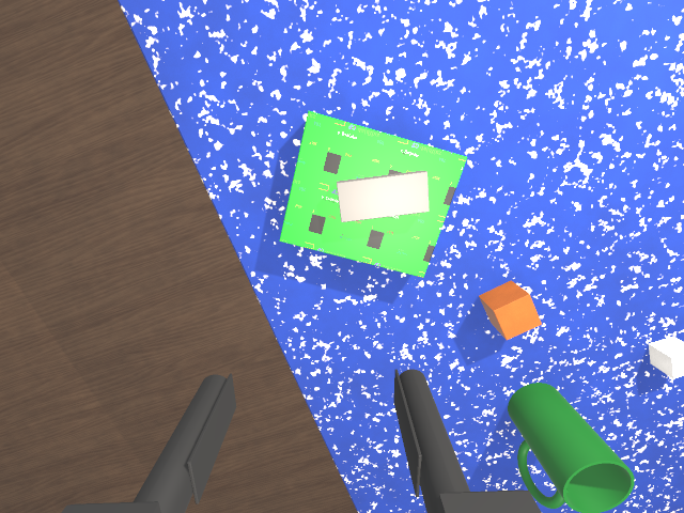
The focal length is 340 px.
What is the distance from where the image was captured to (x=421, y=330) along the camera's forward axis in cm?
39.0

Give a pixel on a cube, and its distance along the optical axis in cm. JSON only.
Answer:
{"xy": [510, 310], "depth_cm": 34.1}

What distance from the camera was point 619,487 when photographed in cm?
32.9

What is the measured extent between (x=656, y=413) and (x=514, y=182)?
367mm

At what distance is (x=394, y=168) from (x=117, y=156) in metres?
0.982

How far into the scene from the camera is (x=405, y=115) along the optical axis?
32.2cm

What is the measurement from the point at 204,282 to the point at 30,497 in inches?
48.06

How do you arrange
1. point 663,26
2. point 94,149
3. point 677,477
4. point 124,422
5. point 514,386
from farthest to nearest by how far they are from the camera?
point 124,422 → point 94,149 → point 677,477 → point 514,386 → point 663,26

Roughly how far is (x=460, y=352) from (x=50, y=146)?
3.923 ft

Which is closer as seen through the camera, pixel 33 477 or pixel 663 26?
pixel 663 26

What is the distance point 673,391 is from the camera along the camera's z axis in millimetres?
419

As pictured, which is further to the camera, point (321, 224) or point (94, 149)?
point (94, 149)

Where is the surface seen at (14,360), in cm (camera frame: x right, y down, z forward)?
(-113.0, 35.9, 116.1)

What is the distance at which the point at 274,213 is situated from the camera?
0.348m

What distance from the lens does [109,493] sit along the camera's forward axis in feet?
4.411

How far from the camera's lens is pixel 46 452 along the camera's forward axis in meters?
1.280

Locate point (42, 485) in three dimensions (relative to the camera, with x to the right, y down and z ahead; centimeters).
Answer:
(-118.4, 90.5, 132.9)

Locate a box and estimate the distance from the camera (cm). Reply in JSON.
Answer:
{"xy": [360, 159], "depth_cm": 30.1}

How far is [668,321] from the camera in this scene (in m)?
0.390

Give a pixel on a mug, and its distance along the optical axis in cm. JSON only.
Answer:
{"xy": [566, 452], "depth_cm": 32.8}

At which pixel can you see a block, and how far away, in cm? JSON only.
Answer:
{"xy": [383, 196], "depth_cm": 29.2}
